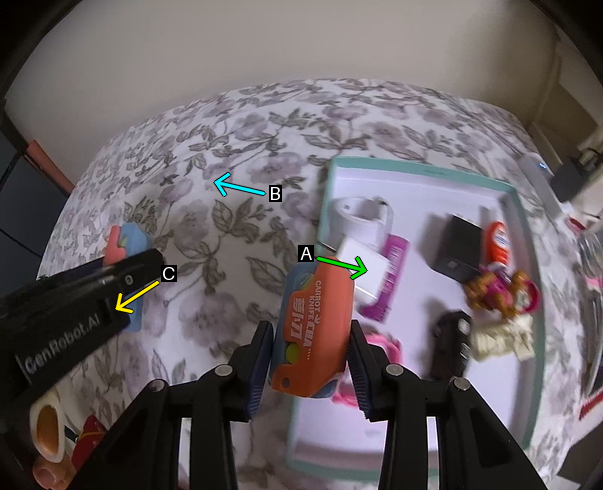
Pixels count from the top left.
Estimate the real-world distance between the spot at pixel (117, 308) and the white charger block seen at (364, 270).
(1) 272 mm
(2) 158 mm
(2) 158 mm
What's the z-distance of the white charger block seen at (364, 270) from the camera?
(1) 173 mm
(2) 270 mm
(1) 173 mm
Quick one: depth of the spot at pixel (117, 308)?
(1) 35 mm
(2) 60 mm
(2) 60 mm
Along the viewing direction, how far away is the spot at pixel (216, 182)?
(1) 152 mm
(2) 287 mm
(2) 287 mm
